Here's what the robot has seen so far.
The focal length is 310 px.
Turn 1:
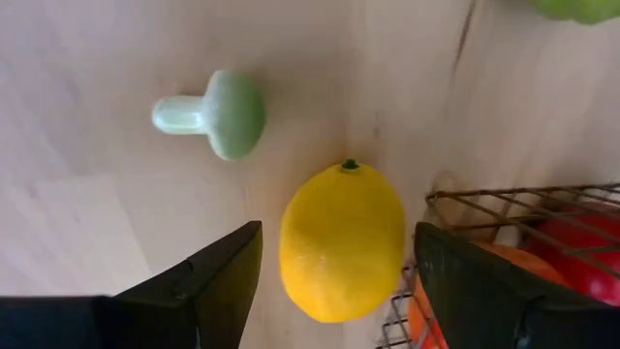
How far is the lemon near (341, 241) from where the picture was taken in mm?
113 millimetres.
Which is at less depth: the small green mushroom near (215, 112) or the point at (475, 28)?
The small green mushroom near (215, 112).
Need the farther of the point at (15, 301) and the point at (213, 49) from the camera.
The point at (213, 49).
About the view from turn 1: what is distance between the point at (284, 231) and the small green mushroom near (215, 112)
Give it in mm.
53 millimetres.
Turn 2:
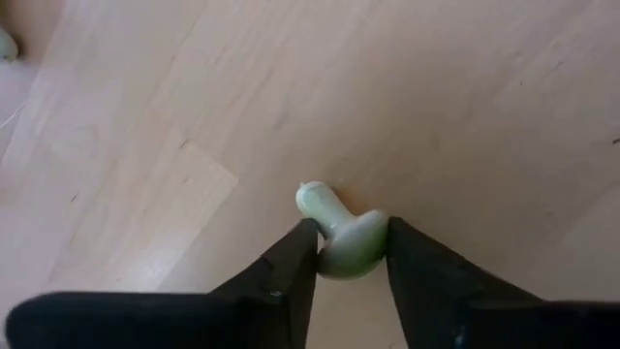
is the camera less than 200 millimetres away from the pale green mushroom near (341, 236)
Yes.
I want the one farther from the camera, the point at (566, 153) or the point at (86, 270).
The point at (86, 270).
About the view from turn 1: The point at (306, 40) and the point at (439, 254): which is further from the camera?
The point at (306, 40).
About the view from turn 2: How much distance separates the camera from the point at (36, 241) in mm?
155 millimetres.
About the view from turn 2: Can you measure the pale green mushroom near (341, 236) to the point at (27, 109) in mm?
146 millimetres.
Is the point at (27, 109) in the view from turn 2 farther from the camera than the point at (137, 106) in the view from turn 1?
Yes.
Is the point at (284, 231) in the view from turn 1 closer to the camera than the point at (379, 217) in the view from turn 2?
No.
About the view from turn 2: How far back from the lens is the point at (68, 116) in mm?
132 millimetres.
